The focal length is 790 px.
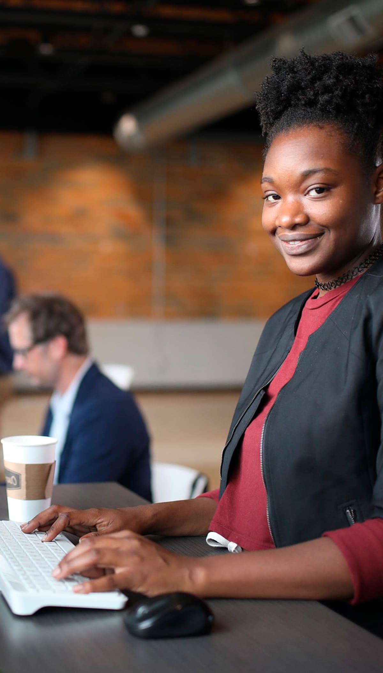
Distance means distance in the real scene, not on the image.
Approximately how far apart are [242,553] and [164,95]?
22.1 feet

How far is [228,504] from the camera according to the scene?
124cm

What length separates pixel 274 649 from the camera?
0.84 metres

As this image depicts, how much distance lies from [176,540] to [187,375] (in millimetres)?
8381

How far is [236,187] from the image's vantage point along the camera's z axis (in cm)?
987

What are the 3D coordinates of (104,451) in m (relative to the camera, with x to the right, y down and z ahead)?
(-0.26, 0.34, 2.35)

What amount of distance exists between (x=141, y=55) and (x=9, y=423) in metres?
3.57

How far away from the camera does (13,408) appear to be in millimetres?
8180

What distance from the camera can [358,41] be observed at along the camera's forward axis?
440 cm

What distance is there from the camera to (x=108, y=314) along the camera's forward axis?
31.6 feet

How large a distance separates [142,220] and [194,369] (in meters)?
1.94

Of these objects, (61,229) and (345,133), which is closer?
(345,133)

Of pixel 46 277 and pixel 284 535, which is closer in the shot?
pixel 284 535

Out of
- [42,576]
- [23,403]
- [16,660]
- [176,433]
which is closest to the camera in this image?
[16,660]

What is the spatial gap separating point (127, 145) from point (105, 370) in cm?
452

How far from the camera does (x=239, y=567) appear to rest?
0.96 metres

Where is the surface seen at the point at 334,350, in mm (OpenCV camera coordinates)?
(195, 19, 1077)

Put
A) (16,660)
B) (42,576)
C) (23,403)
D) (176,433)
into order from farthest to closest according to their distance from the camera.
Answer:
(23,403), (176,433), (42,576), (16,660)

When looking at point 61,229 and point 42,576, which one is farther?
point 61,229

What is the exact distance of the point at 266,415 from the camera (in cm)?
114

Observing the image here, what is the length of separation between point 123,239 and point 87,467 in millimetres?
7433

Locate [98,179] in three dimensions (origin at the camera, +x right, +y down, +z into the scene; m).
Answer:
(-1.12, -1.89, 9.47)

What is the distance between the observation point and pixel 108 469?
2334 mm
